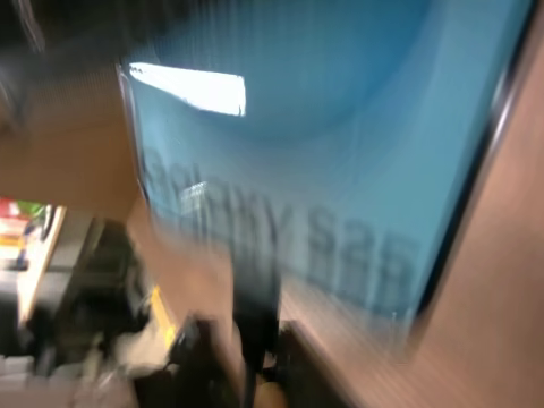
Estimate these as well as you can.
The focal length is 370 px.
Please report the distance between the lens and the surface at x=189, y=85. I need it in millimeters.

63 millimeters.

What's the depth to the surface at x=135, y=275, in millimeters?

2463 millimeters.

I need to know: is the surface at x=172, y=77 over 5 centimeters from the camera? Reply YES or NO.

YES.

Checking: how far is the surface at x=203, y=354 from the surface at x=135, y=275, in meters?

2.606 meters.

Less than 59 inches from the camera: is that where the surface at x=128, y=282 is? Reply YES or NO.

NO.

